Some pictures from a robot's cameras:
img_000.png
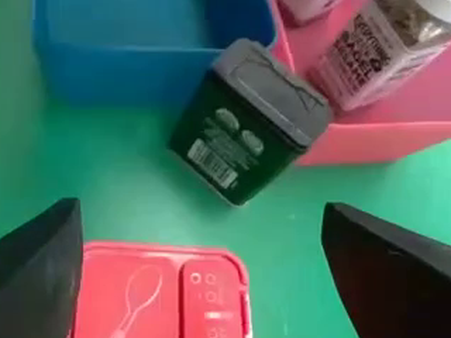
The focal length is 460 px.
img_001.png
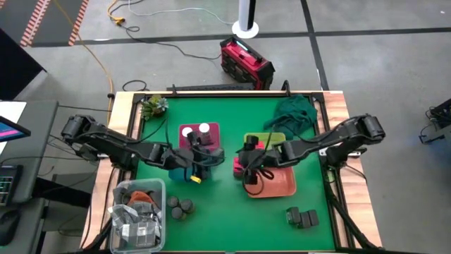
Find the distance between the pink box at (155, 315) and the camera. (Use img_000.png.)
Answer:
About 148 millimetres.
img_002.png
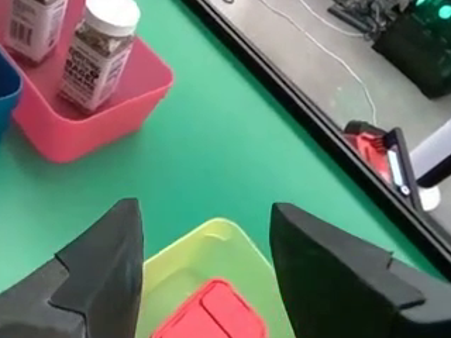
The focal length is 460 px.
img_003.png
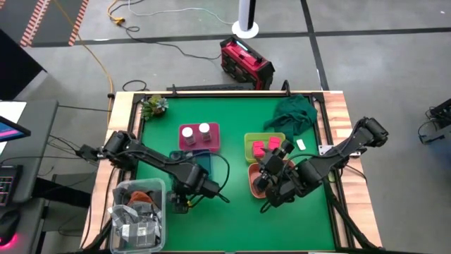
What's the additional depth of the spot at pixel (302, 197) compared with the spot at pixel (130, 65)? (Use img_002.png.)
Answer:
Something like 70 millimetres.
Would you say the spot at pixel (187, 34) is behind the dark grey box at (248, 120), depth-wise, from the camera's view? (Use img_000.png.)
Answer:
Yes
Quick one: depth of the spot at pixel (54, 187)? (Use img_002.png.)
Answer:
I'd say 361 millimetres.
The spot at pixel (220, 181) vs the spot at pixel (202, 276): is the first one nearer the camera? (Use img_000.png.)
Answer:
No
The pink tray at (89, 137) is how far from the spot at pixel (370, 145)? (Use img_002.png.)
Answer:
About 1175 millimetres.
